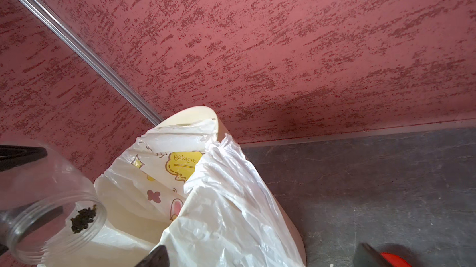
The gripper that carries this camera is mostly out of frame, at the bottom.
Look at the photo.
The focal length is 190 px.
> Gripper needs to go left or right to reach the jar located at 44,200?
left
> For this image, determine the depth of the jar located at 44,200. Give it in cm. Roughly is fine.
17
